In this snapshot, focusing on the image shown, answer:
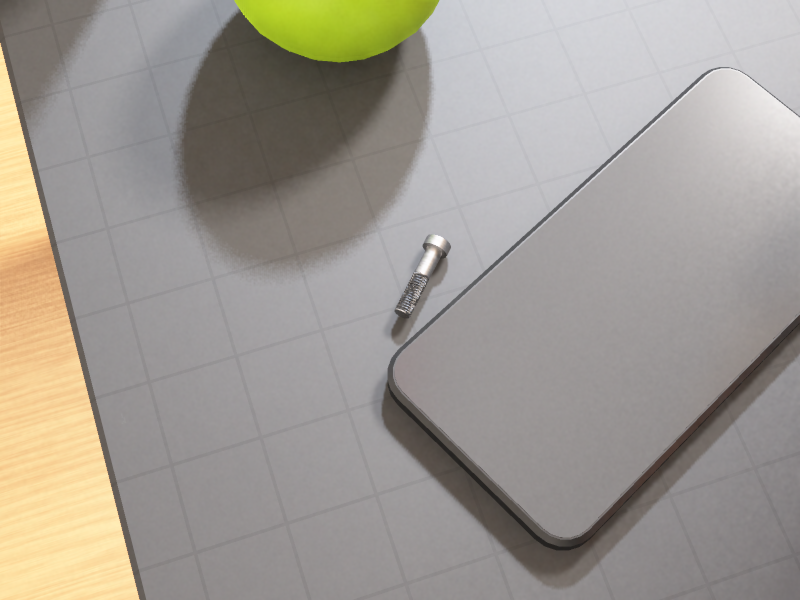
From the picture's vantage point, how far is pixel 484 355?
0.351 m

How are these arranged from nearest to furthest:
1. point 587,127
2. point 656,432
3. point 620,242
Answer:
point 656,432 < point 620,242 < point 587,127

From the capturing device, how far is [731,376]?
0.349 metres

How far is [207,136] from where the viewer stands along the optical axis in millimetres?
386

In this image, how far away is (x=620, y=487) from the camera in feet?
1.104

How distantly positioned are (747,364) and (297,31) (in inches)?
6.16

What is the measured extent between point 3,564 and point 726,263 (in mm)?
1054

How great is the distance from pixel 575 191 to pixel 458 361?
0.210ft

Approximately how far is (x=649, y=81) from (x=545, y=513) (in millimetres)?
145

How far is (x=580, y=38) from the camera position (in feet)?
1.320

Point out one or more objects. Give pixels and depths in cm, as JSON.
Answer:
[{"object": "phone", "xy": [619, 314], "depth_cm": 35.6}]

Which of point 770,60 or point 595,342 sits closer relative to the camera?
point 595,342

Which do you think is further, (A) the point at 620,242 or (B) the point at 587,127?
(B) the point at 587,127

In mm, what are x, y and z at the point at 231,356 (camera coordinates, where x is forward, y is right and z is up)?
(358, -47, -16)

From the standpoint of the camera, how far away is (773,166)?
376 mm

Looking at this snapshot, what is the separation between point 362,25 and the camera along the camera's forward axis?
35.8 cm

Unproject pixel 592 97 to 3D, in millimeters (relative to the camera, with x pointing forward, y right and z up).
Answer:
(394, 60, 63)

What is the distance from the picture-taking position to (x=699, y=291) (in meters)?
0.359
